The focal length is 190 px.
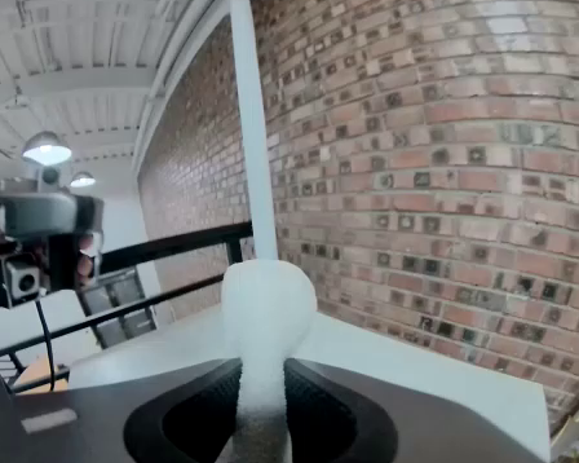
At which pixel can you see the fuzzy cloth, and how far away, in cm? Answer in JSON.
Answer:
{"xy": [266, 326], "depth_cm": 10.3}

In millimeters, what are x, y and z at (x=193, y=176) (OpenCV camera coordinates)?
(-799, -488, 1531)

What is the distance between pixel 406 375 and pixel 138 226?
185.76 inches

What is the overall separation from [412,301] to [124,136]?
4.30m

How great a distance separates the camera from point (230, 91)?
3.331ft

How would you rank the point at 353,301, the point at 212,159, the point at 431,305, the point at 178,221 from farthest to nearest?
the point at 178,221 > the point at 212,159 > the point at 353,301 > the point at 431,305

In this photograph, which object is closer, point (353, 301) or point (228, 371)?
point (228, 371)

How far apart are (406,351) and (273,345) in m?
0.34

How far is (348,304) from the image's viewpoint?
68.5cm

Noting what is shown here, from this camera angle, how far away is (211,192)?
1.35 m

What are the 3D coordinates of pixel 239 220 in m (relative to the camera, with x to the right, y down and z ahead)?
(-0.301, -0.071, 1.166)

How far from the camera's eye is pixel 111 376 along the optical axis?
0.22 meters

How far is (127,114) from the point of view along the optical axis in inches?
88.21

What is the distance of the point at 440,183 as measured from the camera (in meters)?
0.46

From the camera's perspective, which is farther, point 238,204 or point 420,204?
point 238,204

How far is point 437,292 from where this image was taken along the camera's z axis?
473mm

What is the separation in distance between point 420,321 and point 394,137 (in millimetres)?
548

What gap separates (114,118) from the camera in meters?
2.17
